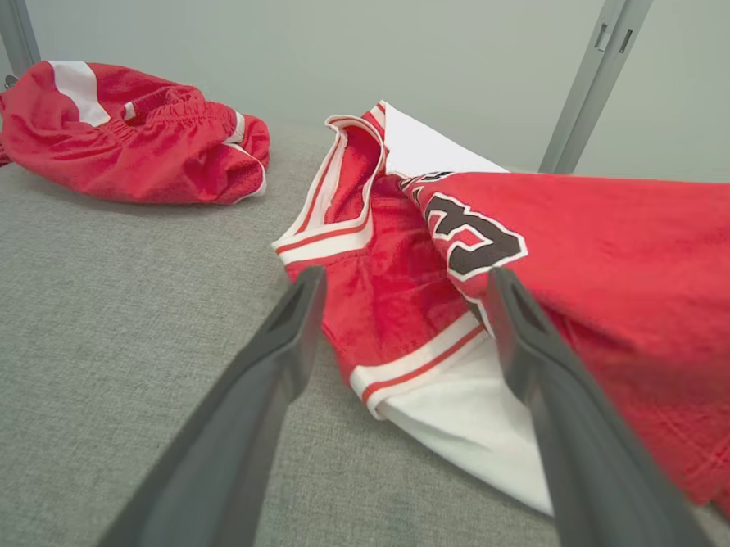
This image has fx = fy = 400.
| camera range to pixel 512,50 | 62 centimetres |
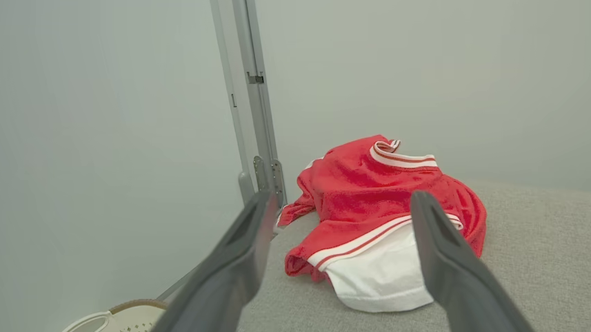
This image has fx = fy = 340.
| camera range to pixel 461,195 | 36 centimetres |
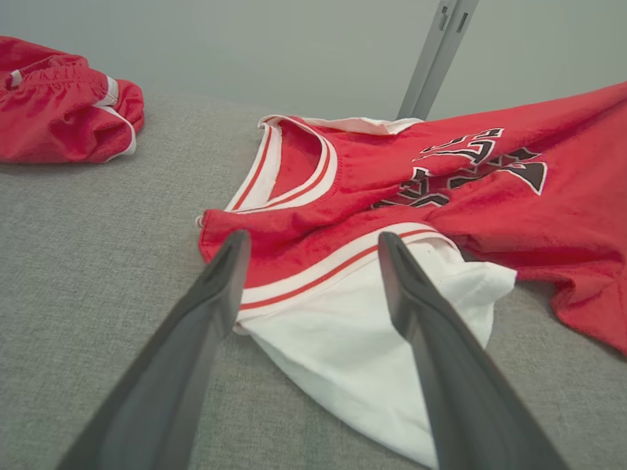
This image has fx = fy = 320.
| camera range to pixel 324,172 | 25 centimetres |
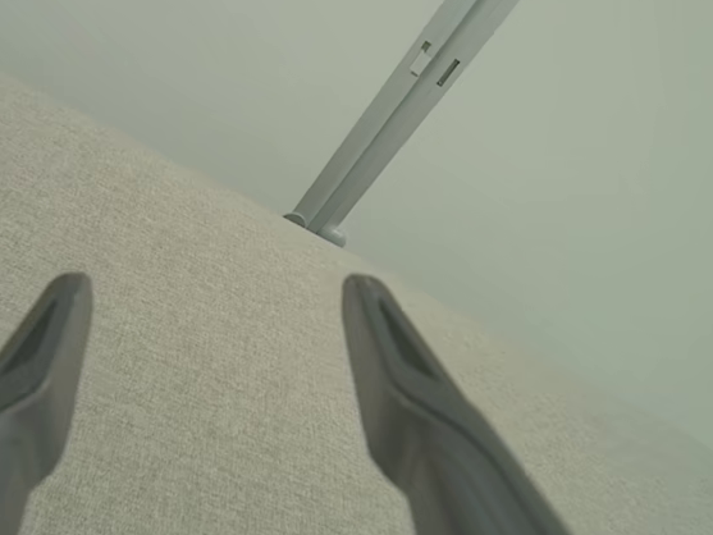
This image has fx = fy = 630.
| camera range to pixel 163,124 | 75 centimetres |
